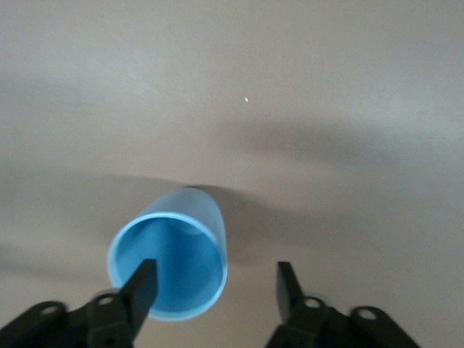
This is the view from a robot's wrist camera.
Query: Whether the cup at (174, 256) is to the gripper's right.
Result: nope
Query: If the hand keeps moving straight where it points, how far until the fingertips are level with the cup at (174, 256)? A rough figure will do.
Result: Close to 9 cm.
